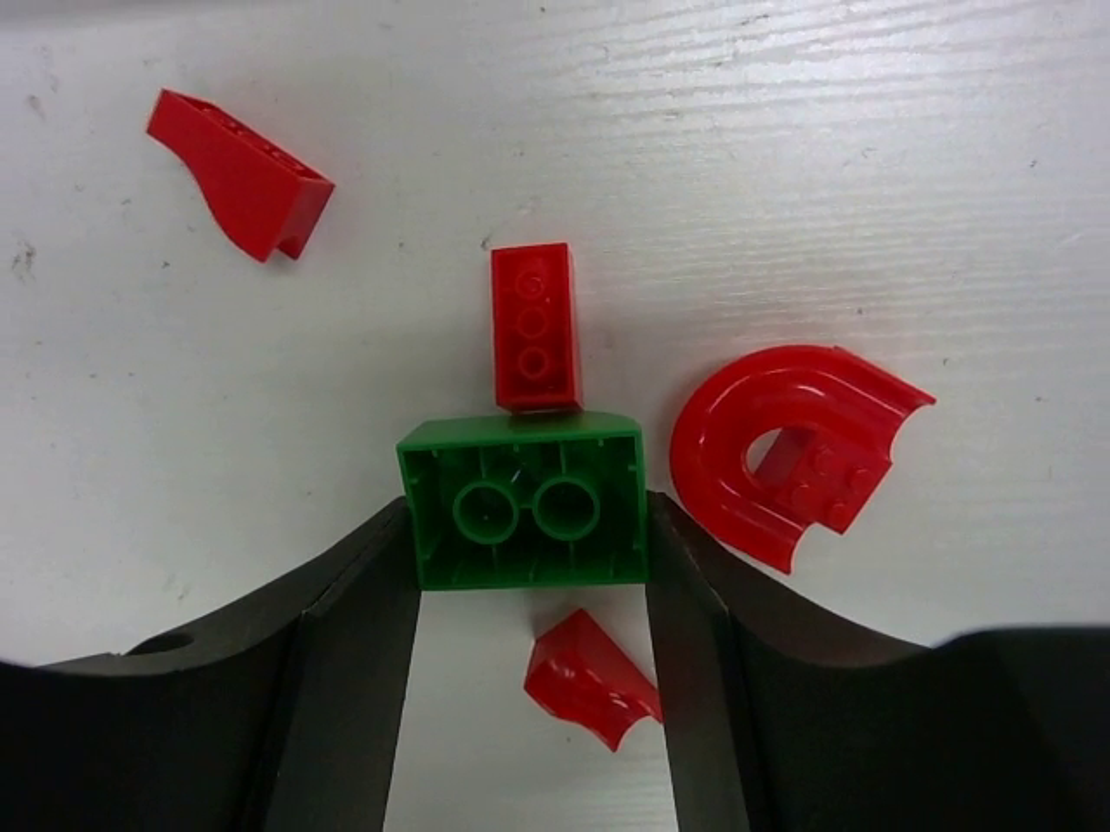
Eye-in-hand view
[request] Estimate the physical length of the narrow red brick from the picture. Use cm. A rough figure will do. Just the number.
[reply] 3
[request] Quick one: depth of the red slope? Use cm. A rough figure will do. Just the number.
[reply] 13
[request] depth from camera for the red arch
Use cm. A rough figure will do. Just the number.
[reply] 14
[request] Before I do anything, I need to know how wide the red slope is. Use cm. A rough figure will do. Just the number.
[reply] 2
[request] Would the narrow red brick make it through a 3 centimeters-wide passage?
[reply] yes
